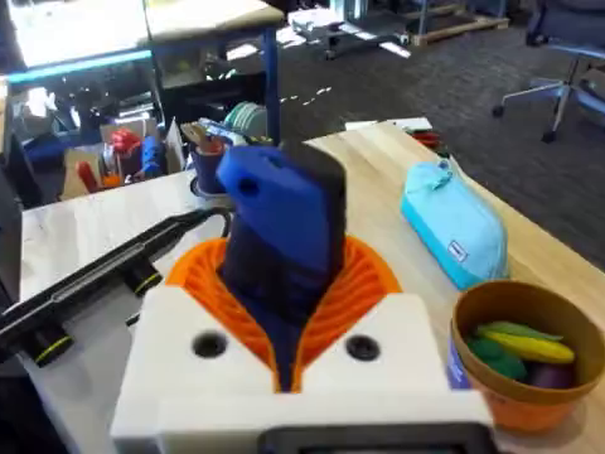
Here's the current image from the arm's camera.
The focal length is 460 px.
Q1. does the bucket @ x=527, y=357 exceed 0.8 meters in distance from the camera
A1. No

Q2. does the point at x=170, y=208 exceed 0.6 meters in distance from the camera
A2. Yes

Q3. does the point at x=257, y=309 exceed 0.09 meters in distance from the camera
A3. Yes

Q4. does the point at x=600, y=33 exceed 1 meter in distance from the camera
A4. Yes

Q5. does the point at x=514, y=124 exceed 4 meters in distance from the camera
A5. No

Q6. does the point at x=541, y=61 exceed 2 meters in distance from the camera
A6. Yes

